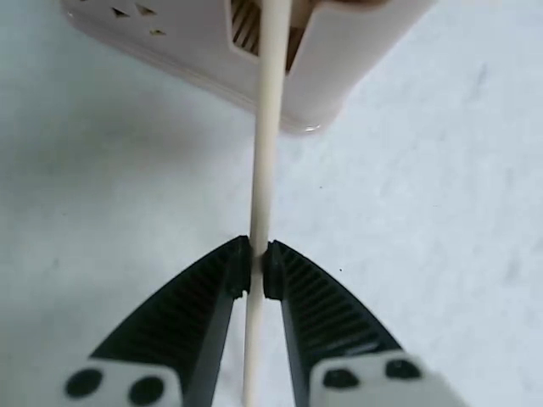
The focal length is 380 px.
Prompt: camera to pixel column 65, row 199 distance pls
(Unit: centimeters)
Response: Looks like 18 centimeters.

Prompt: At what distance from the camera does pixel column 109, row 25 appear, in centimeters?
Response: Around 17 centimeters.

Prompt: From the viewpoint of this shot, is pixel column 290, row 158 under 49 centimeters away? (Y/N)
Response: Y

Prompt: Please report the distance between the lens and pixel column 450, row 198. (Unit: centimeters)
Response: 21 centimeters.

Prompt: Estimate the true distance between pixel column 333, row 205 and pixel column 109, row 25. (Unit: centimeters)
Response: The distance is about 14 centimeters.

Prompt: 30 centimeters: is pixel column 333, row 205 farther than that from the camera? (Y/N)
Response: N

